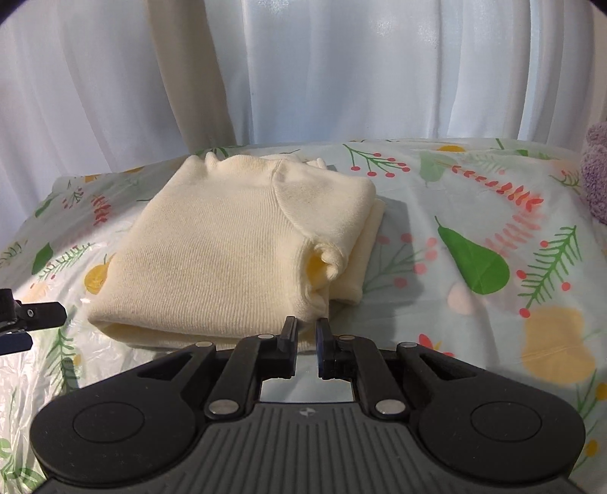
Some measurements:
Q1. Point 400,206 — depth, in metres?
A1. 0.282 metres

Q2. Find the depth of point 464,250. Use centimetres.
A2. 22.9 centimetres

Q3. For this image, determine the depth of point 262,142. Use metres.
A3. 0.486 metres

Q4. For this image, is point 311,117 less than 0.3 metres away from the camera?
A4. No

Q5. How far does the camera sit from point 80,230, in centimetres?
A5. 35.0 centimetres

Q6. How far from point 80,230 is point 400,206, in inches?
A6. 18.5 inches

